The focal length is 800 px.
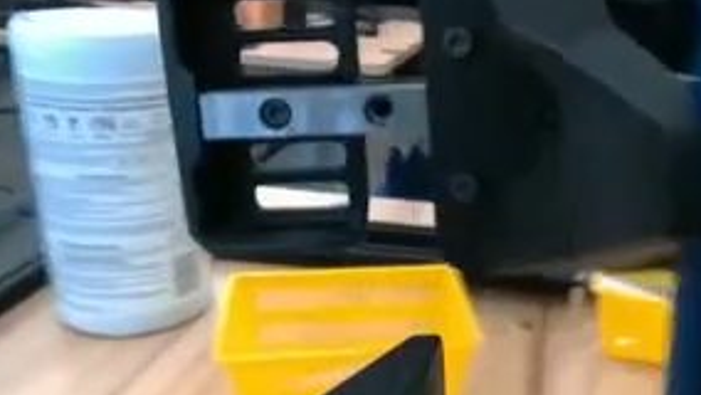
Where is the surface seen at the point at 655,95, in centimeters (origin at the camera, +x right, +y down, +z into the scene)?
(3.7, -1.3, 9.3)

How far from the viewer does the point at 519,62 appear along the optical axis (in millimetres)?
136

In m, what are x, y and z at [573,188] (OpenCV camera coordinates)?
(0.032, -0.001, 0.113)

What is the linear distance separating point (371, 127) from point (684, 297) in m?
0.08

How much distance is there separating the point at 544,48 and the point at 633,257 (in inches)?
1.30

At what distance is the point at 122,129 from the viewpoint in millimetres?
558

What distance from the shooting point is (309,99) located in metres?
0.16

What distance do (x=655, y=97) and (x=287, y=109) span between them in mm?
89

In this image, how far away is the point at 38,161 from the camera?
584mm

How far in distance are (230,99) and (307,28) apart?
2.2 centimetres

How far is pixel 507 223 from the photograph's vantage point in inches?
5.59

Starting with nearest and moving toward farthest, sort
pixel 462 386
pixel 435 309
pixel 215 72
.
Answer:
pixel 215 72
pixel 462 386
pixel 435 309

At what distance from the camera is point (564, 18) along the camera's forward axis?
0.12 meters

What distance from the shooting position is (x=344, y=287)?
22.64 inches

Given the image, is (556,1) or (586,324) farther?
(586,324)

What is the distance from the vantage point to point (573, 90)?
108mm

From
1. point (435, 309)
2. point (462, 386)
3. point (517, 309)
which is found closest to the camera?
point (462, 386)

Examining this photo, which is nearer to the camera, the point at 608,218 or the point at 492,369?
the point at 608,218

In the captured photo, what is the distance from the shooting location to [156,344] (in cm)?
59.5

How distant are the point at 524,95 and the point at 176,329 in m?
0.51

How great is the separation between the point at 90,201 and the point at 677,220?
0.53 m

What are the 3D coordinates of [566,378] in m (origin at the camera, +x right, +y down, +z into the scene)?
(0.147, 0.125, 0.529)
